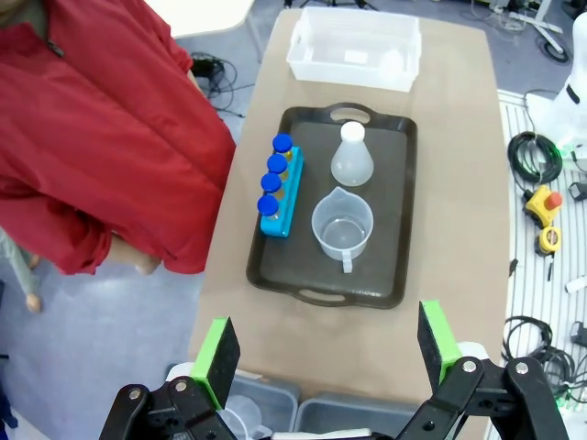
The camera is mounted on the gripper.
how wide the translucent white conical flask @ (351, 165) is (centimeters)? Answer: 6.1 cm
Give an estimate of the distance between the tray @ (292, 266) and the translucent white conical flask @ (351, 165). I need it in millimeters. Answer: 216 mm
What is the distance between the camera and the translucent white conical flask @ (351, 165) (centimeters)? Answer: 58.8 cm
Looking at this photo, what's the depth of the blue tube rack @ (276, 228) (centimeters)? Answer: 58.9 cm
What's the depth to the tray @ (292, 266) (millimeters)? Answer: 621 mm
